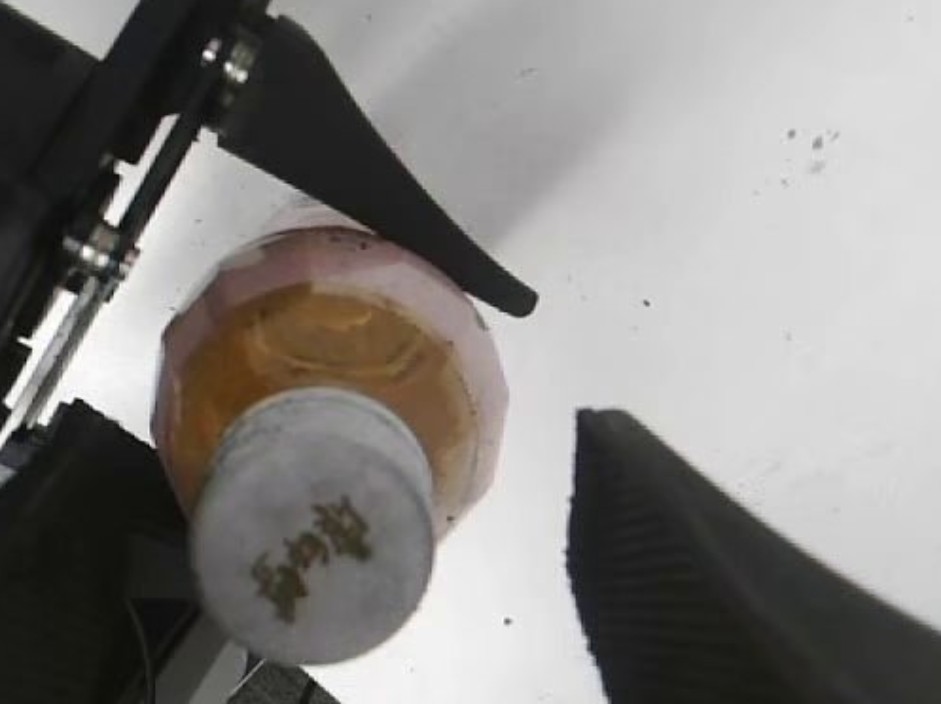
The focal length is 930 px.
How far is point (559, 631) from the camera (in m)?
0.344
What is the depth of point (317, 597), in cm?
11.0
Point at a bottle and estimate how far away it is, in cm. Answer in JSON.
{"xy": [332, 396], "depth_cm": 12.3}
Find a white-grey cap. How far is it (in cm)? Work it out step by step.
Location: (311, 525)
Opposite edges: (314, 388), (314, 663)
Span in pixels = 663 - 388 = 275 px
Real span ~ 3.3 cm
Depth = focal length * real span / span in pixels = 930 * 3.3 / 275 = 11.2 cm
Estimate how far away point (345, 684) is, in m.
0.348
